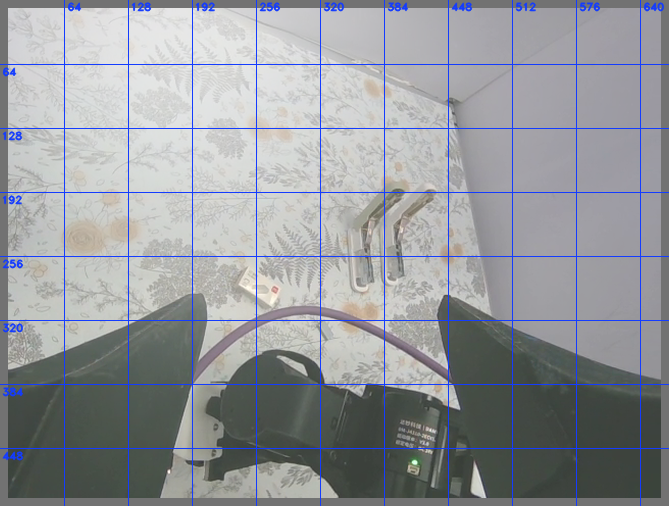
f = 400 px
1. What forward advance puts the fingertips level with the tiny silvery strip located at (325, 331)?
20.2 cm.
